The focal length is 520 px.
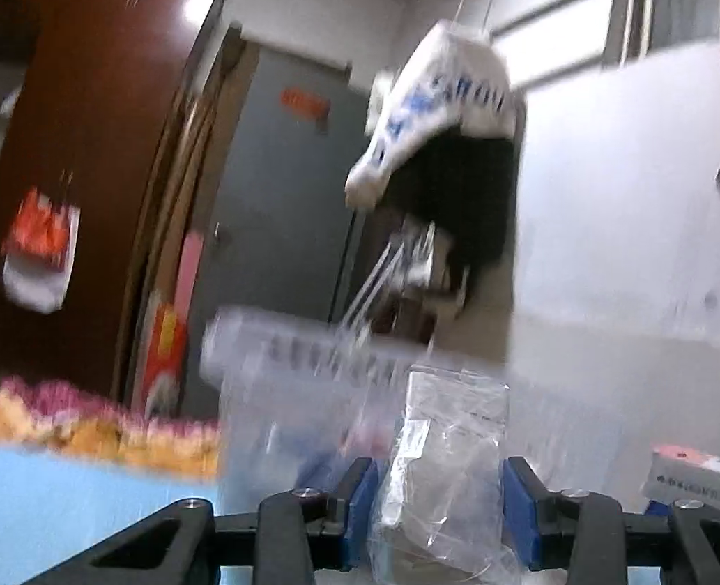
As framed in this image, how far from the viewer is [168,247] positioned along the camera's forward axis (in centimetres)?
256.0

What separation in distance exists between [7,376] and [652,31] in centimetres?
279.6

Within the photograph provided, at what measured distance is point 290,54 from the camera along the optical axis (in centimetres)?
284.9

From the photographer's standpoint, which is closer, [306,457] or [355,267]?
[306,457]

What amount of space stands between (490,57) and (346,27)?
6.154 feet

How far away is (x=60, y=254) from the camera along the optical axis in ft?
6.585

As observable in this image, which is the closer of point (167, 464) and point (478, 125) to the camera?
point (167, 464)

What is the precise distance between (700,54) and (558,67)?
0.536 metres

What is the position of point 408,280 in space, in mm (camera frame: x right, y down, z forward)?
(147, -37, 1594)

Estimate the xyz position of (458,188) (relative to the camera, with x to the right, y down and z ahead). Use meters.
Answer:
(0.261, -0.286, 1.380)

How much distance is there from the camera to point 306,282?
2.838m

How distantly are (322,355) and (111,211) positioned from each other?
2.103 meters

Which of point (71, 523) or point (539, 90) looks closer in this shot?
point (71, 523)

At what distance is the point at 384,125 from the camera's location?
1293 millimetres

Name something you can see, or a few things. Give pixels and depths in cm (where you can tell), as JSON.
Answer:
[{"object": "clear plastic packet", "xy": [446, 485]}, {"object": "light blue table", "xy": [21, 541], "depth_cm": 21.6}, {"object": "clear slotted basket", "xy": [272, 388]}, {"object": "white wall", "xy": [613, 248], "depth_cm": 105.3}]

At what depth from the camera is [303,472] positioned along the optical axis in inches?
9.31

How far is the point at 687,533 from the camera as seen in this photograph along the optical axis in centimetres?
7.1

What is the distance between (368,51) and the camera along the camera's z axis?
9.944 ft
